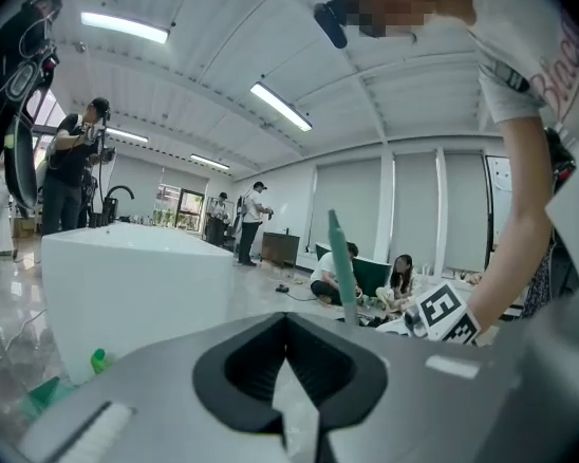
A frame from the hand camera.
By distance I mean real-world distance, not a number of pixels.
Point (293, 125) lies at a distance from point (309, 133) of about thirty-nine centimetres.
Point (274, 197) lies at roughly four hundred forty-four centimetres from the camera.
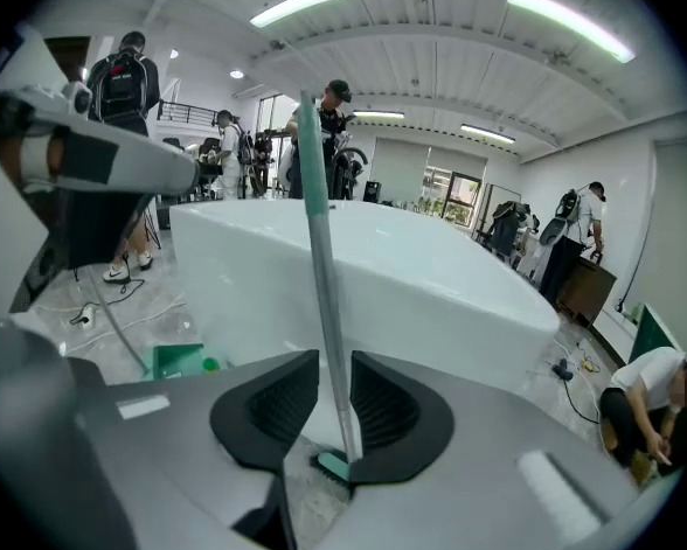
Point (219, 265) lies at a distance from point (196, 339) of about sixty-four centimetres.
Point (196, 339) lies at roughly sixty-one centimetres from the camera.
